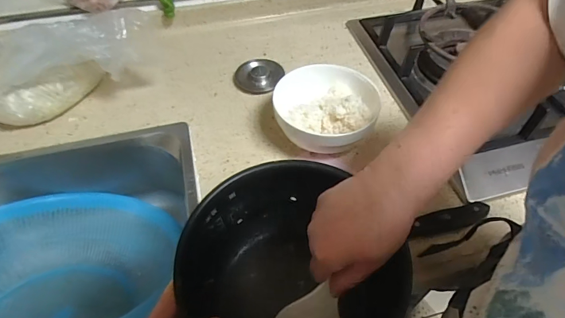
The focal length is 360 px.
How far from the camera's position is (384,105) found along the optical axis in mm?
604

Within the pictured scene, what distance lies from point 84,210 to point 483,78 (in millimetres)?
586

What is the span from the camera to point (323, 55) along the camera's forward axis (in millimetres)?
677

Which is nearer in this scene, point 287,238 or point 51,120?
point 287,238

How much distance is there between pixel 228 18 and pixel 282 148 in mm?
330

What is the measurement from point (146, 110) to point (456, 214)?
477 millimetres

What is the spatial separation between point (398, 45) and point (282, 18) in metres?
0.240

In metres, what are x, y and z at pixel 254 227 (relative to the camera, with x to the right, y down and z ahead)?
(-0.034, 0.081, 0.436)

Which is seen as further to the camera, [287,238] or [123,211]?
[123,211]

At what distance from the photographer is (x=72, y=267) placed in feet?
1.866

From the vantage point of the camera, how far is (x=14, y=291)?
50.8cm

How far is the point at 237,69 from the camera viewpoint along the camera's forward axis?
63.4 cm

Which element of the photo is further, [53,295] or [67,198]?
[67,198]

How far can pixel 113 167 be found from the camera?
0.578 meters

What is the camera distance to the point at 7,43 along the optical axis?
0.492 meters

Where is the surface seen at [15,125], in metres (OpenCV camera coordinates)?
(-0.388, -0.049, 0.532)

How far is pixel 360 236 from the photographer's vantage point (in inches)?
11.09

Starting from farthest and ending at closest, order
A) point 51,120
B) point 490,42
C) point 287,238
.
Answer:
point 51,120 > point 287,238 > point 490,42

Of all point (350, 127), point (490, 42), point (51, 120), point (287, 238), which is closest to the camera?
point (490, 42)

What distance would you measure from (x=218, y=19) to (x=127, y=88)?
0.749ft

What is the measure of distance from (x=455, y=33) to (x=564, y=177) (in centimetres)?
50.2

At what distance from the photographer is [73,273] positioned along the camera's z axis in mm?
562

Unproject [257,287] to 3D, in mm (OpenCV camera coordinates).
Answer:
(-28, 145, 412)
